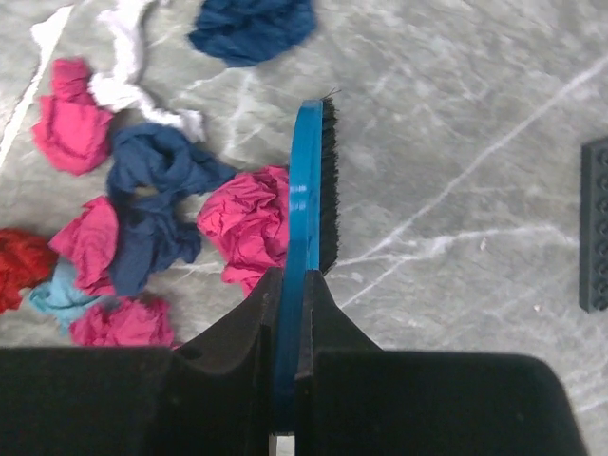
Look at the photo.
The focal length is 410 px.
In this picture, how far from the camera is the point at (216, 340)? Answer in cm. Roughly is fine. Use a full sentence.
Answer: The distance from the camera to the point at (216, 340) is 8 cm.
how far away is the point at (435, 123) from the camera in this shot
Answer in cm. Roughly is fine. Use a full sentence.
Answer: The point at (435, 123) lies at roughly 23 cm from the camera.
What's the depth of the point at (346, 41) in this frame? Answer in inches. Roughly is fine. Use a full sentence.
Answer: The distance from the camera to the point at (346, 41) is 8 in.
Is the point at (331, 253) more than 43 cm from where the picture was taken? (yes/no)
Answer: no
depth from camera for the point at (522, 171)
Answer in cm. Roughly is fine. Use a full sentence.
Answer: The point at (522, 171) has a depth from the camera of 25 cm.
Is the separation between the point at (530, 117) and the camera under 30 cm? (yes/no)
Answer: yes
